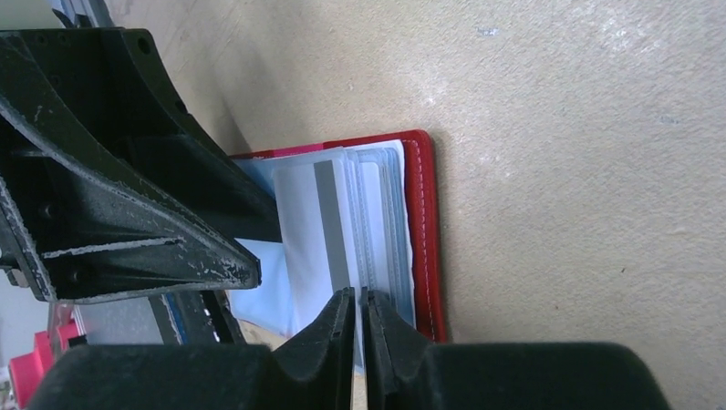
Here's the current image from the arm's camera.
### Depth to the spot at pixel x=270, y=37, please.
Its depth is about 20.0 cm.

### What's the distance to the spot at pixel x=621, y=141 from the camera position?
10.1 cm or so.

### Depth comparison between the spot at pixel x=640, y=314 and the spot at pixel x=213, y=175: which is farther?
That's the spot at pixel x=213, y=175.

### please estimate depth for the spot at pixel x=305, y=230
The spot at pixel x=305, y=230 sits about 17.9 cm away.

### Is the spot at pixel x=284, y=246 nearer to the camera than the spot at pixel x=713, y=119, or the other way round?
Pretty sure it's the spot at pixel x=713, y=119.

